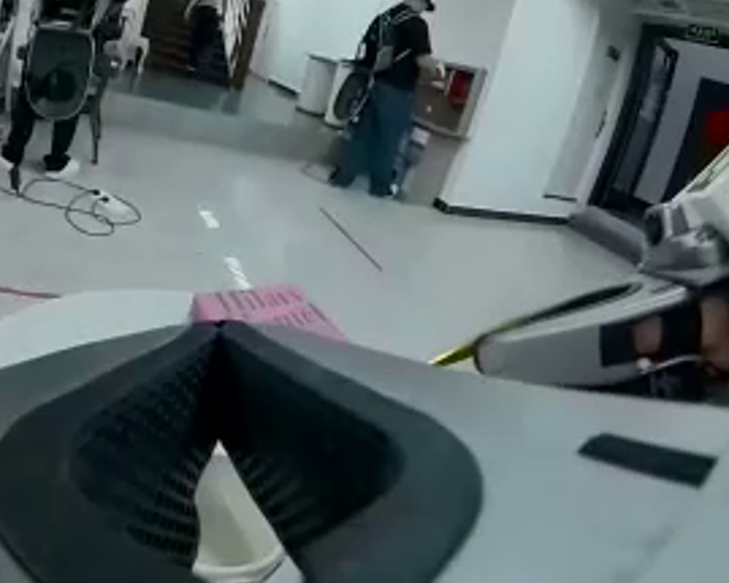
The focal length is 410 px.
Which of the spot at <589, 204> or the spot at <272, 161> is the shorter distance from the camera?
The spot at <272, 161>.
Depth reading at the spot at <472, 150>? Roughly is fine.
~3.7 m.
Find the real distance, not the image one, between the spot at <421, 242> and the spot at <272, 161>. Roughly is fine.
~1.5 m.
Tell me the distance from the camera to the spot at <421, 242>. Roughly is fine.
~3.1 m.
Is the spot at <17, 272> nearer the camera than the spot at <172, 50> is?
Yes.
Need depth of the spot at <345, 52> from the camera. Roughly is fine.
~4.5 m.
